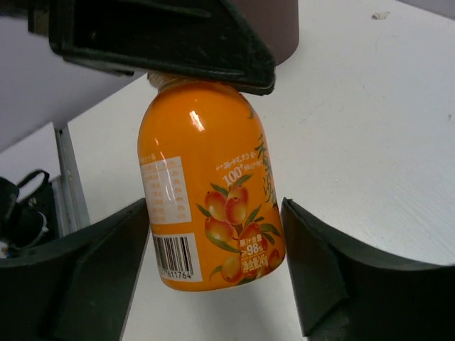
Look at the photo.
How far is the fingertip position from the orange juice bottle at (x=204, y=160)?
Something like 4.4 centimeters.
